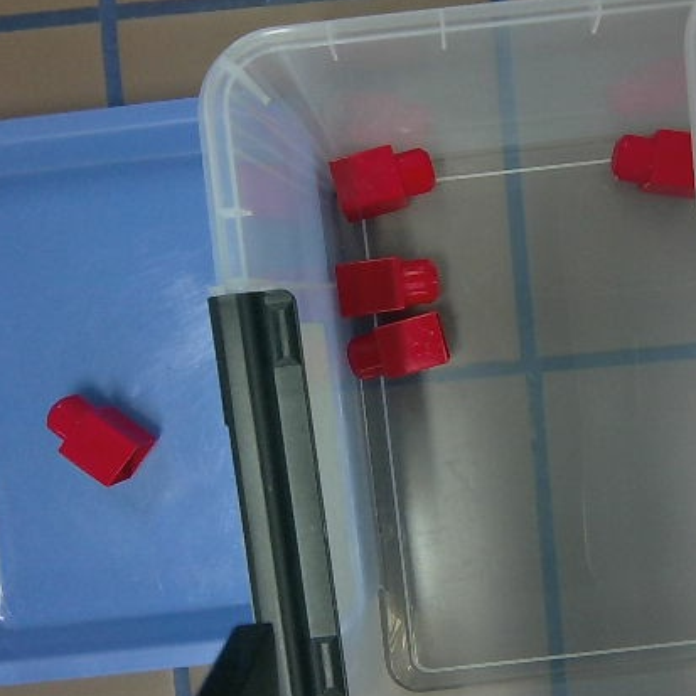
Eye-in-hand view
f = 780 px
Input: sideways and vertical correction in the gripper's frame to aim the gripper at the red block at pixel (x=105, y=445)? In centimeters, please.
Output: 21.7 centimetres to the left / 2.9 centimetres down
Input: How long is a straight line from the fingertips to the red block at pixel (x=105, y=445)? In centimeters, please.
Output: About 36.8 centimetres
